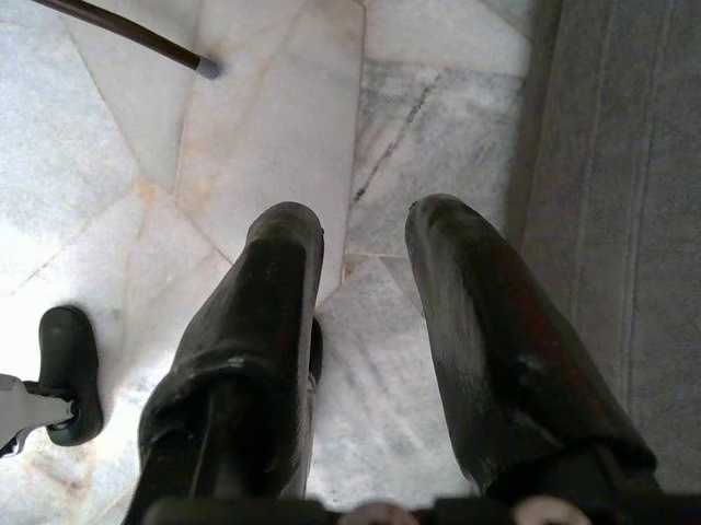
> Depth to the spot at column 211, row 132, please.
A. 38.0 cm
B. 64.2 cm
B
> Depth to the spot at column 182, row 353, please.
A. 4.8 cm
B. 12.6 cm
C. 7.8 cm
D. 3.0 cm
C
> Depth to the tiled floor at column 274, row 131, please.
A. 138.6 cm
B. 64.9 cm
B
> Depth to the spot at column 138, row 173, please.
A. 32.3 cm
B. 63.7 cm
B
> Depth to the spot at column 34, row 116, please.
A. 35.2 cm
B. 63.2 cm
B
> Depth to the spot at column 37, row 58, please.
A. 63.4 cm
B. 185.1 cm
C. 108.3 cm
A
